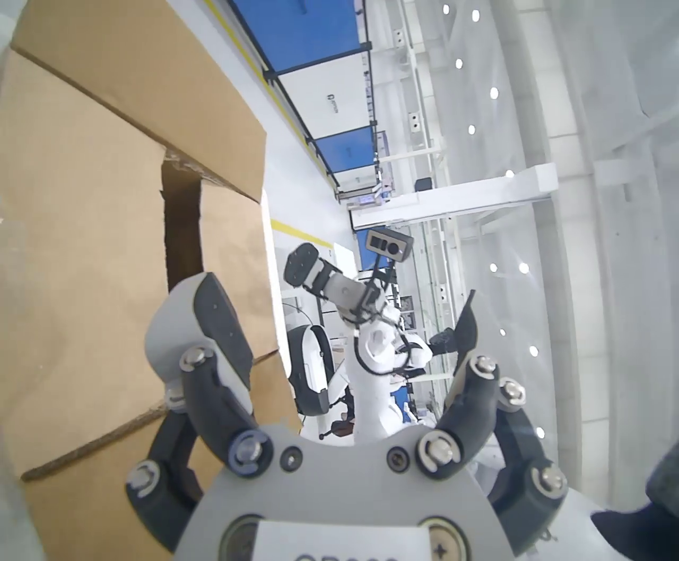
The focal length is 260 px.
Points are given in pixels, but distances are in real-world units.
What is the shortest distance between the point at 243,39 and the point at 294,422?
3.029 metres

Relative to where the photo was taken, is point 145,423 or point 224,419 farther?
point 145,423

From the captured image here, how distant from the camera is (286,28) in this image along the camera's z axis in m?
2.077

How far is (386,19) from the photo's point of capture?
4667mm

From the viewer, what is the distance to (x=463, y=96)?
525.0cm

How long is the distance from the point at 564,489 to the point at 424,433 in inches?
1.48

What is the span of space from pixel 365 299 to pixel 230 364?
0.259 m

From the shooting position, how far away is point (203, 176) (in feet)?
0.942

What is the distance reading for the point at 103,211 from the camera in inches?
6.30

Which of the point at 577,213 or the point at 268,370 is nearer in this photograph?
the point at 268,370

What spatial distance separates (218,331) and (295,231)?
298.3 centimetres

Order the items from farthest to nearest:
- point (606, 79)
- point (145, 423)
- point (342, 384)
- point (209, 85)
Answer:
point (606, 79) → point (342, 384) → point (209, 85) → point (145, 423)

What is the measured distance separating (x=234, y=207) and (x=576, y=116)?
566.4 centimetres

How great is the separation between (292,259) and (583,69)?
18.587 ft

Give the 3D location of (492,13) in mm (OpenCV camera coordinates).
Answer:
(2618, -4817, 4106)

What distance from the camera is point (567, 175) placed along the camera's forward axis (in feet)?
12.700

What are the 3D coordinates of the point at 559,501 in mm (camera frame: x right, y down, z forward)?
(51, 54, 55)

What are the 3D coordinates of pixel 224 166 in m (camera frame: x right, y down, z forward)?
(-0.153, -0.142, 0.310)

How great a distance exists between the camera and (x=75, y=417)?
0.132 metres

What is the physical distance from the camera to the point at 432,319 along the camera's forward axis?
6.465 meters

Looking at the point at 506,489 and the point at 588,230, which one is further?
the point at 588,230

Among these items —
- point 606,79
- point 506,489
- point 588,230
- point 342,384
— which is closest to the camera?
point 506,489

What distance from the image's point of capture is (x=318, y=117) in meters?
3.318
